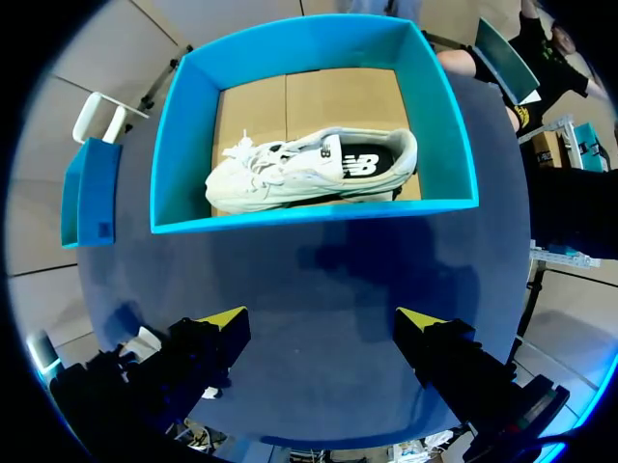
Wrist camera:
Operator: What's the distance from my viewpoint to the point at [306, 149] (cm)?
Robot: 21.1 cm
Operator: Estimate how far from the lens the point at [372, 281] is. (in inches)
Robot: 12.2 in
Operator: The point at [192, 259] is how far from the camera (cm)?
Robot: 33.1 cm
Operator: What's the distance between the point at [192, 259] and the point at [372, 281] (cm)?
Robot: 32.9 cm
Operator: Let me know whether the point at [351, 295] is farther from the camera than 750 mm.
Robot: nope
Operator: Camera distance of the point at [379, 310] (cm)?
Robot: 31.2 cm
